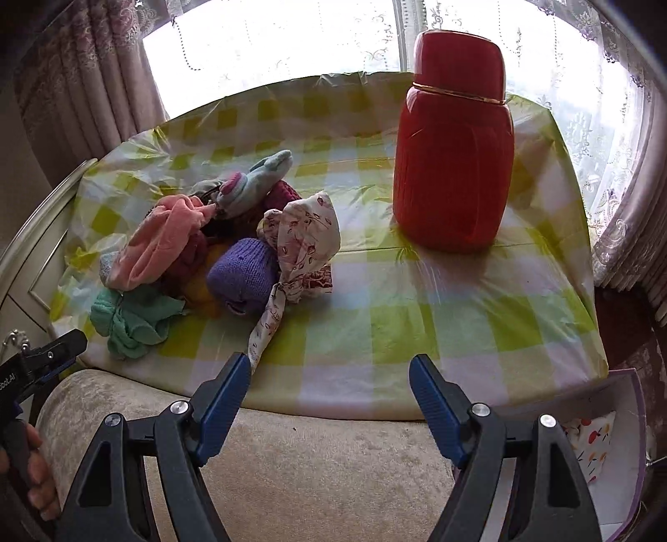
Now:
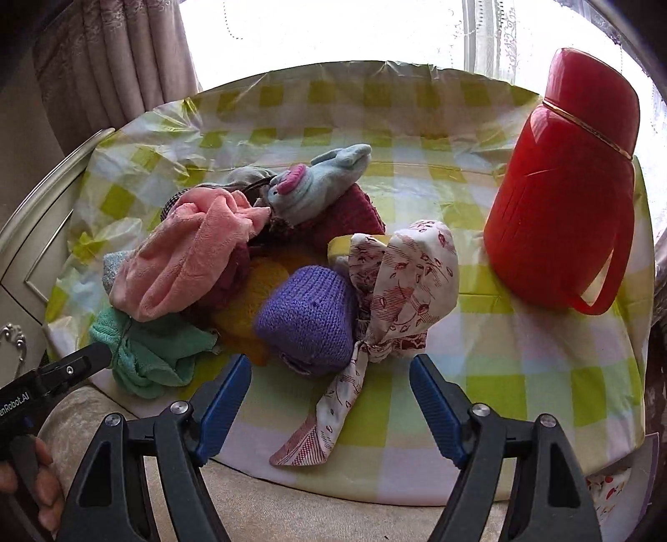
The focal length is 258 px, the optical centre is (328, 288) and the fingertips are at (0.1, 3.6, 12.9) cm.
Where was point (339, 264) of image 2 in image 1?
[262, 234]
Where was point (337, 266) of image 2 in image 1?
[261, 236]
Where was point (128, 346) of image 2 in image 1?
[120, 314]
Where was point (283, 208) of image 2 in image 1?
[225, 203]
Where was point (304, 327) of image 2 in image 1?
[233, 272]
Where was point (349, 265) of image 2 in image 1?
[264, 231]
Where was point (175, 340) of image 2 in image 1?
[155, 307]
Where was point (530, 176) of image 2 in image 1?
[409, 145]
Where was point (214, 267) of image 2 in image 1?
[177, 243]
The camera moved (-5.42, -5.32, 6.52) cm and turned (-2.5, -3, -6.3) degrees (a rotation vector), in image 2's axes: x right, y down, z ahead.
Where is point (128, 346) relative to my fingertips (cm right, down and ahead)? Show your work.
In image 1: (120, 314)
Lens distortion: too large to triangulate
Depth by eye ≈ 16.0 cm
Right of the camera ≈ -16.5 cm
Down from the camera ≈ 4.8 cm
Offset = (right, down, depth) - fingertips = (-16.5, 4.8, 16.0) - (0.1, 3.6, 12.9) = (-16.6, 1.2, 3.1) cm
Between the fingers? no
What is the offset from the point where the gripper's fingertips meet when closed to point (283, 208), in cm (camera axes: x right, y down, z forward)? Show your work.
In image 1: (225, 203)
Lens distortion: too large to triangulate
Depth by eye ≈ 19.7 cm
Right of the camera ≈ -3.6 cm
Down from the camera ≈ -6.4 cm
Offset = (right, down, depth) - fingertips = (-3.6, -6.4, 19.7) - (0.1, 3.6, 12.9) = (-3.7, -10.0, 6.8) cm
Between the fingers? no
